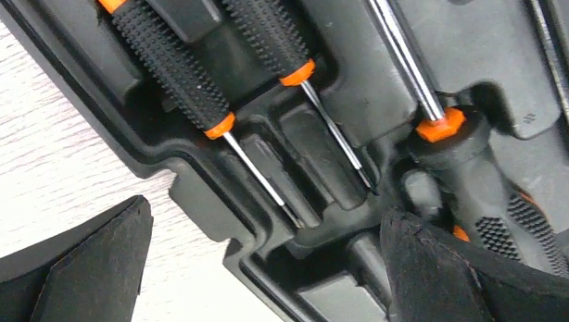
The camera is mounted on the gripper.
**Question:** What is the distance between the camera and the spot at pixel (516, 264)? Tell me briefly.
**Answer:** The spot at pixel (516, 264) sits about 9.0cm away.

**Question:** the camera and the spot at pixel (130, 179) more than 13cm apart?
**Answer:** Yes.

**Question:** What's the depth of the spot at pixel (323, 21) in this frame? Tell me briefly.
**Answer:** Estimated at 8.5cm.

**Question:** I want to know how far the spot at pixel (446, 47) is from the camera. Tell me briefly.
**Answer:** Maybe 8.5cm.

**Question:** What is the distance between the camera and the spot at pixel (292, 47)? Tell me briefly.
**Answer:** About 8.6cm.

**Question:** Along the viewing direction, how far away is the spot at pixel (444, 176)? Tell me briefly.
**Answer:** Depth: 9.3cm.

**Question:** how far away is the spot at pixel (323, 21) from the spot at pixel (329, 49)
Tell me briefly.
**Answer:** I'd say 0.6cm.

**Question:** How far does the spot at pixel (329, 49) lie from the point of view of this shot? Tell me briefly.
**Answer:** I'd estimate 8.8cm.

